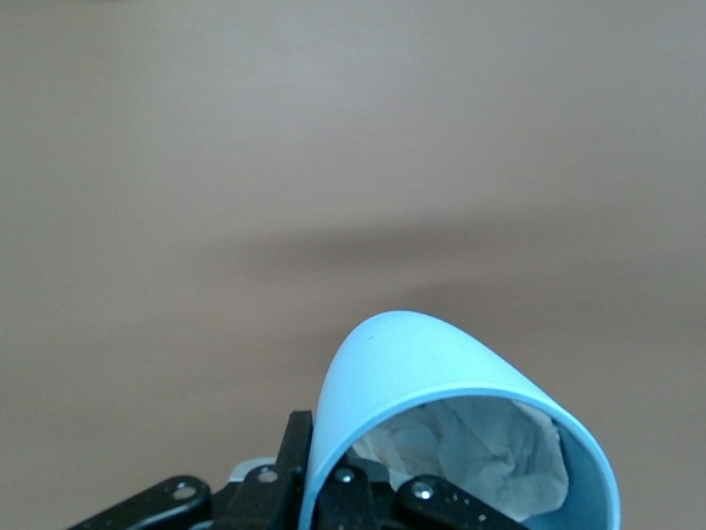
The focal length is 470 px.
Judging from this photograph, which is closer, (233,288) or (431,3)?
(431,3)

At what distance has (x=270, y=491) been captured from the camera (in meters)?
0.11

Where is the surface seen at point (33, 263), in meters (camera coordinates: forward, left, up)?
(0.328, 0.227, 0.001)

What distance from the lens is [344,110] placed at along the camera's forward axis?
307 millimetres

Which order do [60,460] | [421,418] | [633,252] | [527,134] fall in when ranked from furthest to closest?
[60,460] → [633,252] → [527,134] → [421,418]

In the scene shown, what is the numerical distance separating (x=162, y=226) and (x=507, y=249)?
0.24m

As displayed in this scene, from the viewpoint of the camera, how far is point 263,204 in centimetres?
32.1

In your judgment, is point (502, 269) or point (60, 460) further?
point (60, 460)

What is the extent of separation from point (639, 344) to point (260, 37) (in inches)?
13.54

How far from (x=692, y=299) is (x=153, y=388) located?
403mm

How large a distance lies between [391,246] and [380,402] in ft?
0.70

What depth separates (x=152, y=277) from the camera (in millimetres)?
332

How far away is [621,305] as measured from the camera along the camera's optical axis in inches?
13.51

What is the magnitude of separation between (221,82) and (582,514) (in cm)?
29.4

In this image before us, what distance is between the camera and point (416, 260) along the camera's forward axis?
1.091 feet

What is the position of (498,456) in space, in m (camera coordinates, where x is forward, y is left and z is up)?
(0.166, -0.051, -0.067)

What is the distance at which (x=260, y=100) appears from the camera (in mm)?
304

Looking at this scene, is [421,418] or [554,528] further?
[421,418]

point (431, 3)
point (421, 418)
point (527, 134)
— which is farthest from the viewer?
point (527, 134)

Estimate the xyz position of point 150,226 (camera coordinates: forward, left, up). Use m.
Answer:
(0.323, 0.141, 0.027)

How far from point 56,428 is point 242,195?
0.775 feet

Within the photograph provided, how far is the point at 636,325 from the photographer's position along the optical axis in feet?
1.14

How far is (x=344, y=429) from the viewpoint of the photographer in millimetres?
123
